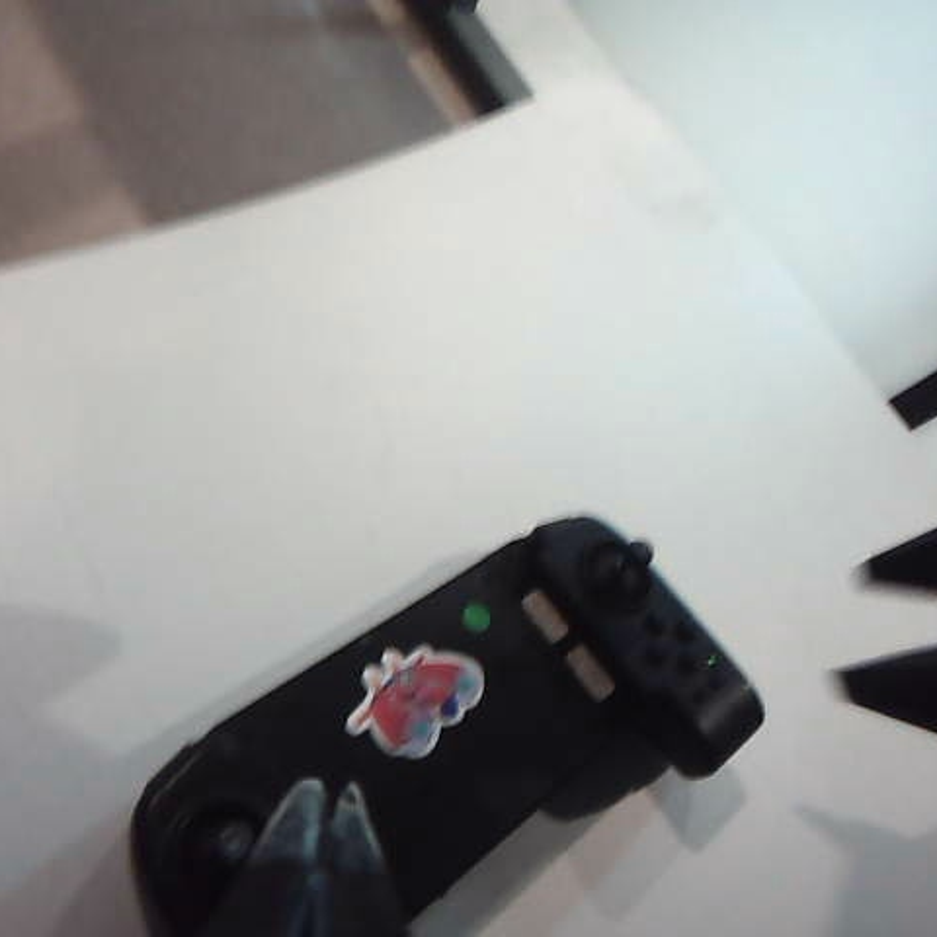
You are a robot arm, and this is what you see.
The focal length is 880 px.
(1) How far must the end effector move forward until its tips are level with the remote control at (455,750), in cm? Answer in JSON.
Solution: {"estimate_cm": 14.5}
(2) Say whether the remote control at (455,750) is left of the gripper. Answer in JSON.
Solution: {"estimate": false}
